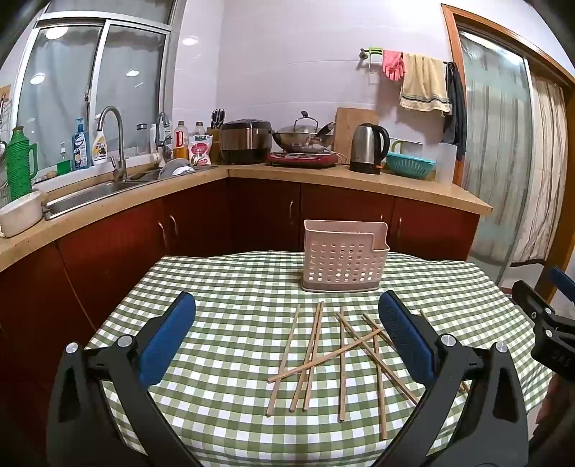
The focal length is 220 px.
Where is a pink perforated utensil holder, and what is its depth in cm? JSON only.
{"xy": [343, 257], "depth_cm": 43.4}
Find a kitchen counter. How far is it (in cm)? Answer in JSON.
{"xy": [323, 176], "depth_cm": 79.8}
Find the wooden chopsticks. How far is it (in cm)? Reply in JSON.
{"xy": [316, 355], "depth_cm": 31.4}
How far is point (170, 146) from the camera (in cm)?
106.7
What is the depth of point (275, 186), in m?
0.902
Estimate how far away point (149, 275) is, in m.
0.489
